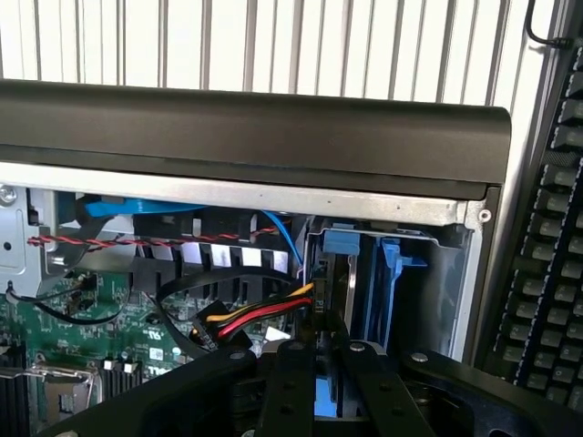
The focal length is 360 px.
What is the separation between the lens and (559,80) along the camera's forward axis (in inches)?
10.62

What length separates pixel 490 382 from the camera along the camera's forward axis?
8.7 cm

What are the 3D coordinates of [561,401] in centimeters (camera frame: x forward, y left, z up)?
(29.1, -22.1, -14.7)

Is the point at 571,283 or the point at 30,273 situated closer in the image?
the point at 30,273

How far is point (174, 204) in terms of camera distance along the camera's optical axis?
6.60 inches

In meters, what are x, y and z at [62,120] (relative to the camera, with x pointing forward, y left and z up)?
(0.156, 0.101, 0.045)

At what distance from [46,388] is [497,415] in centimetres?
43.2

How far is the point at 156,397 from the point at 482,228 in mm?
129

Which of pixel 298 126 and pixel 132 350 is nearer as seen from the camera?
pixel 298 126

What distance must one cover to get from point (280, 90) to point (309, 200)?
19.8 centimetres

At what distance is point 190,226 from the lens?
0.732 feet

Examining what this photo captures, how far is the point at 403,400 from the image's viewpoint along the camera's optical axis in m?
0.08

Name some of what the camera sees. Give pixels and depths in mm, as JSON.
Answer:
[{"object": "disk", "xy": [330, 301], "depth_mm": 173}]

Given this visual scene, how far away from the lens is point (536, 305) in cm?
27.8

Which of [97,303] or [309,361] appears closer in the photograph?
[309,361]

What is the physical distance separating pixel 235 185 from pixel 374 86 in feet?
0.68

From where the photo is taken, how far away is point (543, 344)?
0.928 ft

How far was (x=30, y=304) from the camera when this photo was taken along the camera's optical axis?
1.163 feet
